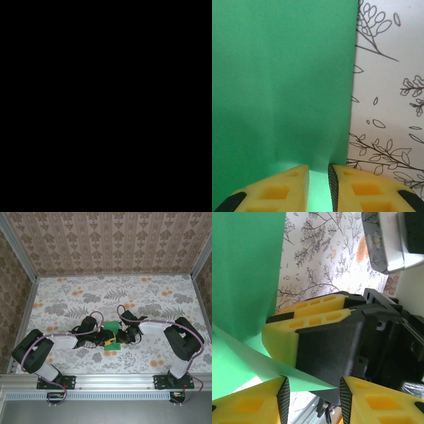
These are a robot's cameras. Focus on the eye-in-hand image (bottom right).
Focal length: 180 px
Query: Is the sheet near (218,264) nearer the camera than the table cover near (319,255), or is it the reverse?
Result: The sheet.
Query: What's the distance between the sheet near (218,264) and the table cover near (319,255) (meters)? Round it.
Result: 0.10 m.
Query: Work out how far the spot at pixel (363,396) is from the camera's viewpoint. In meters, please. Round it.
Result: 0.07 m.
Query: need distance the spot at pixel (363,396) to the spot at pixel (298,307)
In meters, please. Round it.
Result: 0.09 m.
